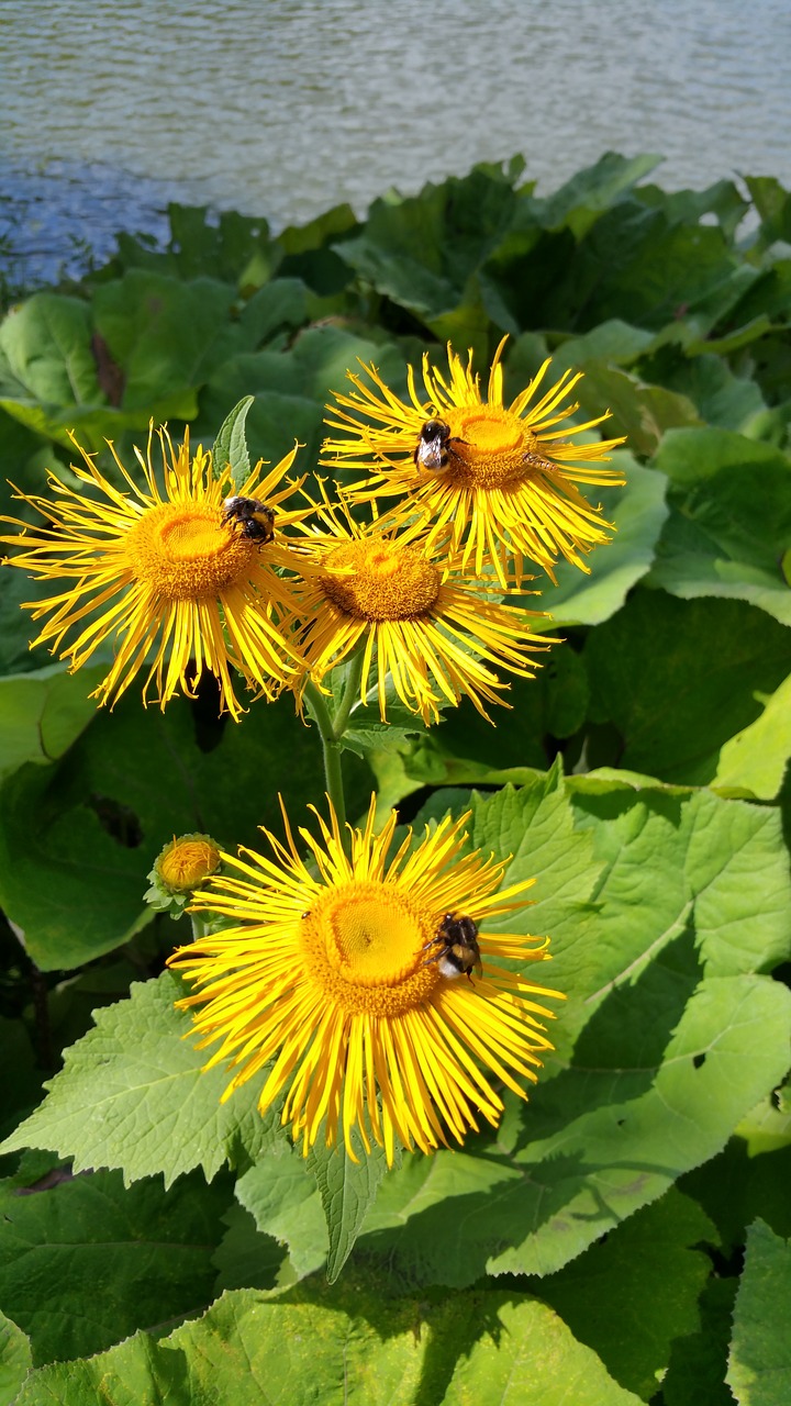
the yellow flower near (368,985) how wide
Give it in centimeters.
A gripper closing on the yellow flower near (368,985) needs an opening of about 7.9 cm.
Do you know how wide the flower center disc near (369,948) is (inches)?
A grasp on the flower center disc near (369,948) requires a jaw opening of about 1.2 in.
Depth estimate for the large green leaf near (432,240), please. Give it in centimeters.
Relative to the camera, the large green leaf near (432,240) sits at a depth of 96.4 cm.
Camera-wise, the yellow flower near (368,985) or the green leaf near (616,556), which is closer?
Of the two, the yellow flower near (368,985) and the green leaf near (616,556), the one nearest the camera is the yellow flower.
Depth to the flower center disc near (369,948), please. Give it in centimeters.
The flower center disc near (369,948) sits 32.5 cm from the camera.
